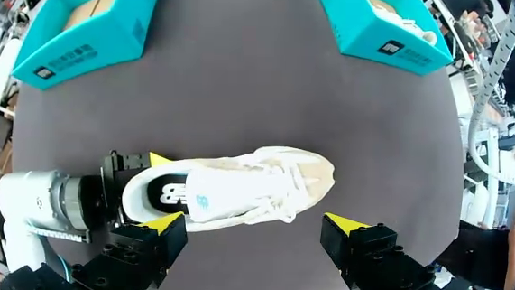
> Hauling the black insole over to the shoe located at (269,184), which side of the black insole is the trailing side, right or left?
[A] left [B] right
A
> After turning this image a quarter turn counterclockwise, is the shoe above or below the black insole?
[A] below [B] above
B
